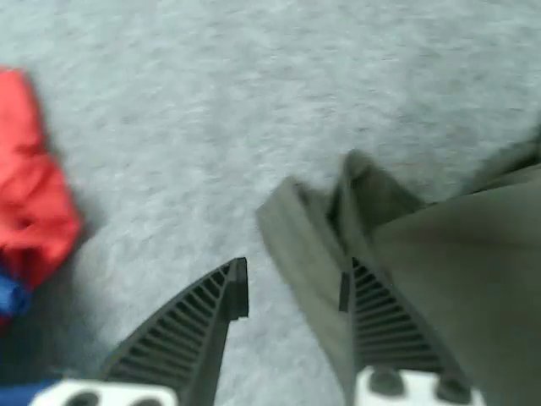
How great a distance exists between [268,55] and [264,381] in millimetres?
224

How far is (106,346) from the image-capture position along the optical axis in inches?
10.46

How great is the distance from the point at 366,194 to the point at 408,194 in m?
0.026

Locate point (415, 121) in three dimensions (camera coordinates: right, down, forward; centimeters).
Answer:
(9.6, -5.4, 25.0)

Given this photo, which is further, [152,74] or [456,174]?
[152,74]

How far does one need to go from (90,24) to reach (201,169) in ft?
0.557

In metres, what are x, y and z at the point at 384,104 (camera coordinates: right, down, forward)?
(0.077, -0.067, 0.257)

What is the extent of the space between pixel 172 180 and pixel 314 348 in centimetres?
15.1

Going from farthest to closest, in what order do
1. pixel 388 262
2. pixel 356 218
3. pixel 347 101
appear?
pixel 347 101 → pixel 356 218 → pixel 388 262

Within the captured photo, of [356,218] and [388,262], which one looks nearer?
[388,262]

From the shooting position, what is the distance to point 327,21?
277 mm

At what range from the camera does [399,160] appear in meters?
0.248

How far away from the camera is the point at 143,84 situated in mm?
300

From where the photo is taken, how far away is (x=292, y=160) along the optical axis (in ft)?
0.863

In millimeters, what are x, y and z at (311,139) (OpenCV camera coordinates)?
(29, -44, 263)

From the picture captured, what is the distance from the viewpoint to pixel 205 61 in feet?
0.953

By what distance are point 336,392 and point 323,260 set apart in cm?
7.9

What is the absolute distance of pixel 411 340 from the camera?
3.56 inches

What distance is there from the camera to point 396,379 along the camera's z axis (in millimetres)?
75

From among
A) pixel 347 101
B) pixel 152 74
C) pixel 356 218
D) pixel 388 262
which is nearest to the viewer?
pixel 388 262

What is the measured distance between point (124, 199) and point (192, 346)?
216mm

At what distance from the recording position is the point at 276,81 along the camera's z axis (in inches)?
10.89
